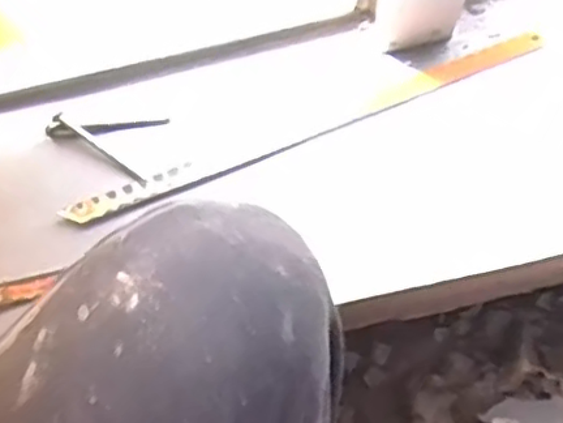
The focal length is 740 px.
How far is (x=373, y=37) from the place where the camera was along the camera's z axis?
432 mm

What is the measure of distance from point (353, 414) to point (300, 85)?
32.3 cm

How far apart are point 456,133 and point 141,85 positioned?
183 millimetres

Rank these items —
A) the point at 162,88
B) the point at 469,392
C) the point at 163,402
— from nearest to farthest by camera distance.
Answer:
1. the point at 163,402
2. the point at 162,88
3. the point at 469,392

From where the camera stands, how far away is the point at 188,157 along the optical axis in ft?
1.361

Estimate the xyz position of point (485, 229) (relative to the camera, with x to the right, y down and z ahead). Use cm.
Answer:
(11.2, 1.0, 40.0)

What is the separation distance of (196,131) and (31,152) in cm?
9.7

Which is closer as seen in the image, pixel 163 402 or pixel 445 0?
pixel 163 402

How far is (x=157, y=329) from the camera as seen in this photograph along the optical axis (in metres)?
0.262

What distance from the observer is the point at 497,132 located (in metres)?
0.414

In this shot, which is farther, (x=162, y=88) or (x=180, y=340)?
(x=162, y=88)

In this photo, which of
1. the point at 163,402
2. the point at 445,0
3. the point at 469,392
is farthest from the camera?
the point at 469,392

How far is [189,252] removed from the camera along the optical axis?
0.275 metres

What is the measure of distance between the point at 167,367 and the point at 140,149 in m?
0.193

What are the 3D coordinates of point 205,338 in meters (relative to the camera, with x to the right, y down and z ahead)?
(-0.027, 0.045, 0.262)

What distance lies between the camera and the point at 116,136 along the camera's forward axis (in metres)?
0.429

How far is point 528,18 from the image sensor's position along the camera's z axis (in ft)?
1.412

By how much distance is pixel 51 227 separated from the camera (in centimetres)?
42.0

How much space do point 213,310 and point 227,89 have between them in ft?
0.615

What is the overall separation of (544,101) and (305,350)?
0.231 m

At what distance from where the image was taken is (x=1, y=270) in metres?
0.420

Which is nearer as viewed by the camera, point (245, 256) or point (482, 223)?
point (245, 256)

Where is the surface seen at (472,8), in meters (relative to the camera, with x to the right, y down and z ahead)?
(0.114, -0.121, 0.435)
